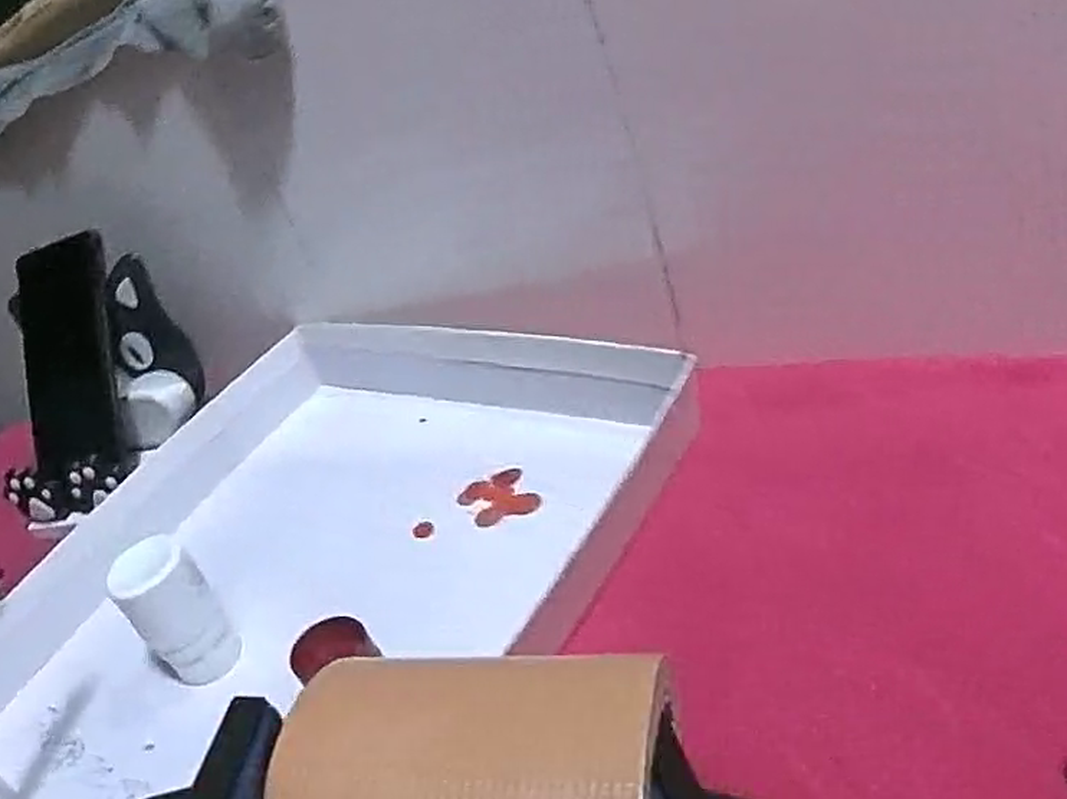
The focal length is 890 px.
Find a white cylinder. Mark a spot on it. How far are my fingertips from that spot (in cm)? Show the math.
Where the fingertips would meet: at (453, 732), depth ≈ 12.9 cm
White cylinder: at (154, 584), depth ≈ 32.3 cm
Ahead = object depth − fingertip depth = 32.3 − 12.9 = 19.4 cm
Right of the fingertips ≈ -11.2 cm
Down from the fingertips ≈ 0.0 cm
Total distance = √(ahead² + right² + down²) = √(19.4² + (-11.2)² + 0.0²) = 22.4 cm
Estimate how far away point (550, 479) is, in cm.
39.0
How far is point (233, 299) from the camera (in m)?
0.51
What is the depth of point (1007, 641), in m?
0.24
